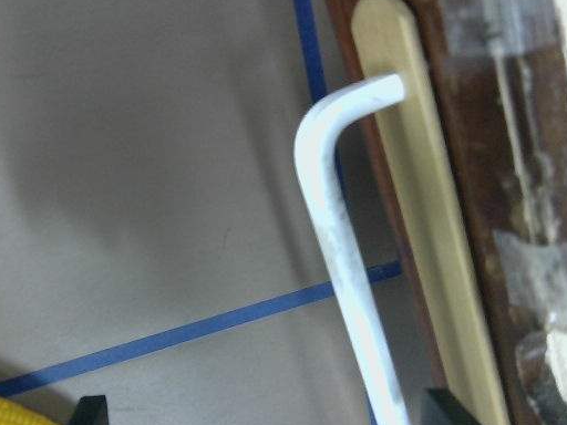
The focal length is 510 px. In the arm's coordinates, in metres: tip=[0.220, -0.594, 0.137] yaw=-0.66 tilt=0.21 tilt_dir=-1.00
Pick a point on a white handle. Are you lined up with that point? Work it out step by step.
White handle: at (362, 99)
Going straight down, the gripper lands at: (196, 278)
Gap right in the image ≈ 0.044 m
Gap up in the image ≈ 0.094 m
Image right, in the arm's axes = (cos(yaw), sin(yaw)) = (cos(-0.66), sin(-0.66)) = (0.790, -0.613)
Image up, in the arm's axes = (-sin(yaw), cos(yaw)) = (0.613, 0.790)
Move = gap right × image right + gap up × image up = 0.044 × (0.790, -0.613) + 0.094 × (0.613, 0.790) = (0.092, 0.047) m
Goal = tip + move = (0.220, -0.594) + (0.092, 0.047) = (0.312, -0.547) m
Distance to move = √(0.092² + 0.047²) = 0.103 m
Lined up (within 0.02 m)? 0.103 ≥ 0.02, so no
